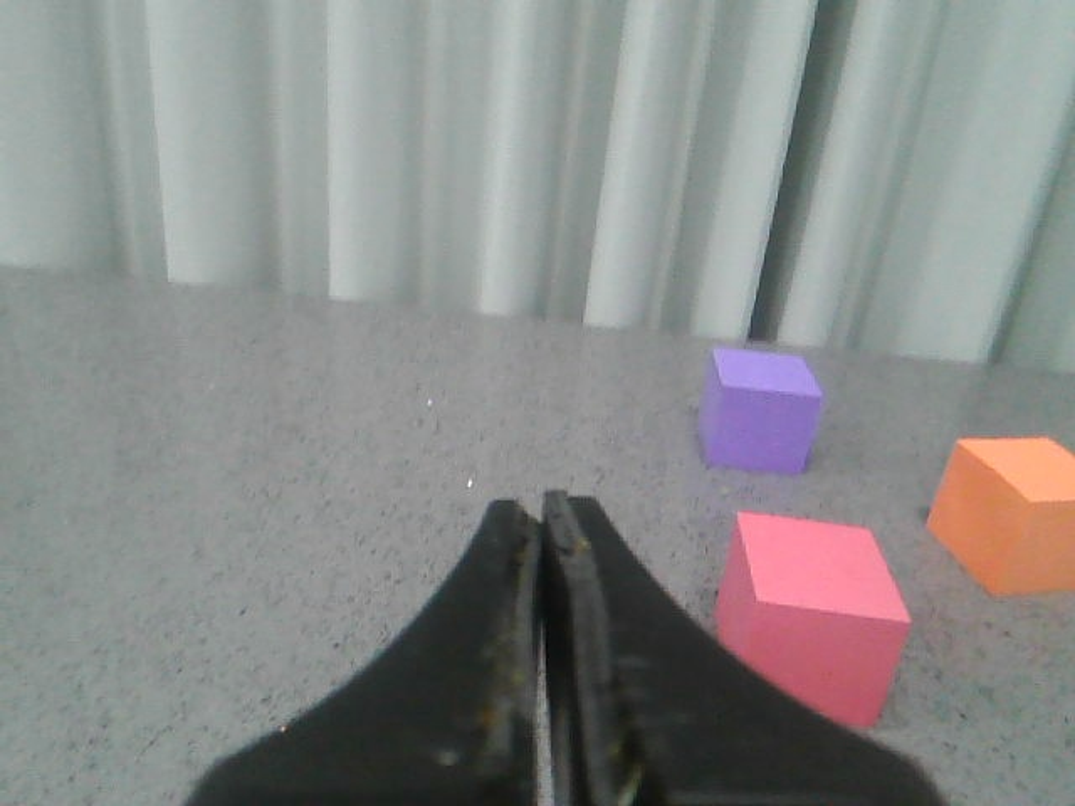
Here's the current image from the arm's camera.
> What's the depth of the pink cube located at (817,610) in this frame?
32 centimetres
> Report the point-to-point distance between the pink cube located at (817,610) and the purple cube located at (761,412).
20 centimetres
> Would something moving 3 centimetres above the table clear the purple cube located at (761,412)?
nope
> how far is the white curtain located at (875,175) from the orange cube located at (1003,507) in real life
36 centimetres
